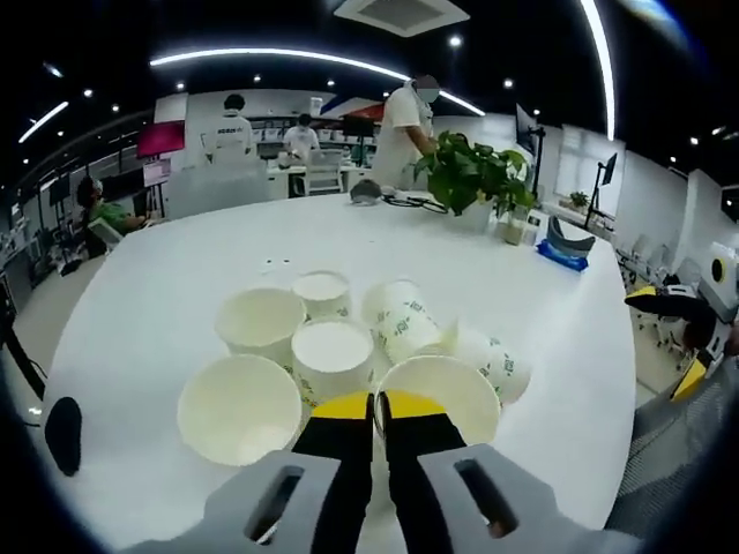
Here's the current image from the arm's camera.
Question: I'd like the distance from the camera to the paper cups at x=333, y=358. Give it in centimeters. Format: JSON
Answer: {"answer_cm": 14.1}

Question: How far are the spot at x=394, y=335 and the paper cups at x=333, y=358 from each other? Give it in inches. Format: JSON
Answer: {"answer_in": 3.5}

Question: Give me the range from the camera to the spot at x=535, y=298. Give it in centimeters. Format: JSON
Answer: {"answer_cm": 38.3}

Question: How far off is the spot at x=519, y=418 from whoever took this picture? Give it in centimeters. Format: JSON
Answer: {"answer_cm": 17.8}

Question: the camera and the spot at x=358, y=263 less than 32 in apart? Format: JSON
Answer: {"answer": true}

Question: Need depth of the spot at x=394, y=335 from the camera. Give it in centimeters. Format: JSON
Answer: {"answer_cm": 21.9}

